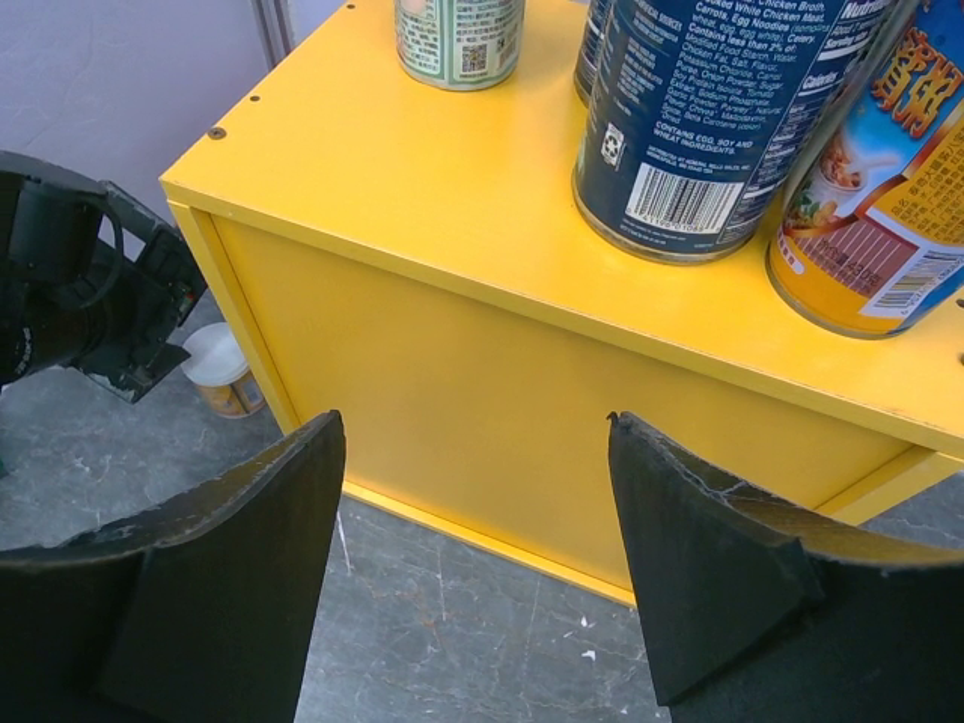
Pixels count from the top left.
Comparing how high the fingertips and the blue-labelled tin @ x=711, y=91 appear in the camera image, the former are lower.
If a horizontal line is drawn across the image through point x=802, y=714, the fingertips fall above it.
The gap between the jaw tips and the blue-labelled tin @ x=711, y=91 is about 5.1 in.
